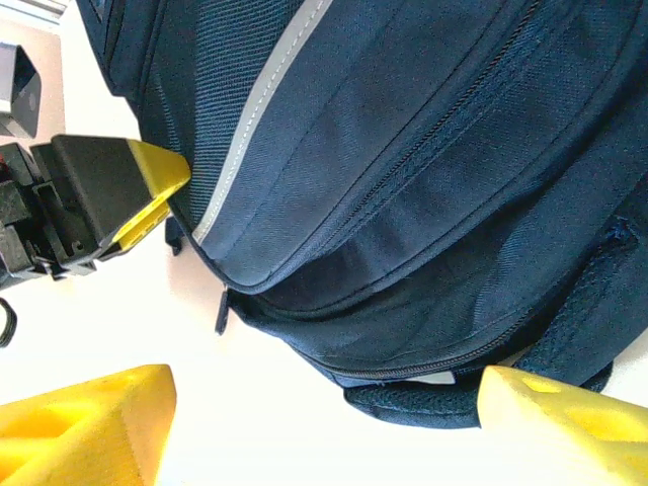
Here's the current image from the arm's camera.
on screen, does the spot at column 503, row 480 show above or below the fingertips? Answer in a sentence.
In the image, the spot at column 503, row 480 is below the fingertips.
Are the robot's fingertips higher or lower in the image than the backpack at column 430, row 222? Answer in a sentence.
The robot's fingertips are lower in the image.
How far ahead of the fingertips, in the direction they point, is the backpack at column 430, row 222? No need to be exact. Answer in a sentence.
In the gripper's forward direction, the gap from the tips to the backpack measures 3 in.
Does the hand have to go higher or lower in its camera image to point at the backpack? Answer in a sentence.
The gripper, to aim squarely at the backpack, must move in the image up.
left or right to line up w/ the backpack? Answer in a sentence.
With respect to the fingers, the backpack is located on the right.
